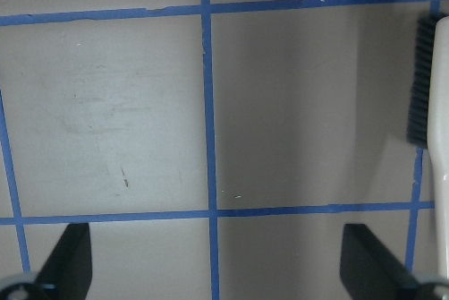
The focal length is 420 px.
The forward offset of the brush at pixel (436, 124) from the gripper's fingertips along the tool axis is 263 millimetres.
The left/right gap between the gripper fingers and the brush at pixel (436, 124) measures 230 millimetres right.
